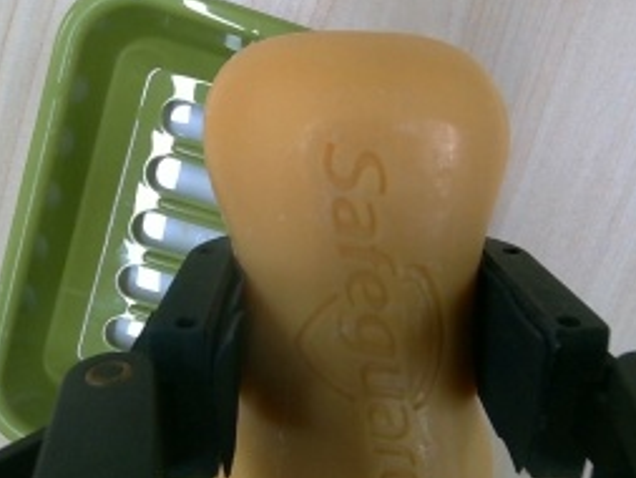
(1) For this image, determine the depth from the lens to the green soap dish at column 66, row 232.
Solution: Approx. 15cm
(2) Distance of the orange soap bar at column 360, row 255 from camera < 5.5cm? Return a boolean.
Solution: False
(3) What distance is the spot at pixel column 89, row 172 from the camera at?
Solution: Approx. 15cm
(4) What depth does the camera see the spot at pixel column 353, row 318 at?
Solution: Approx. 8cm
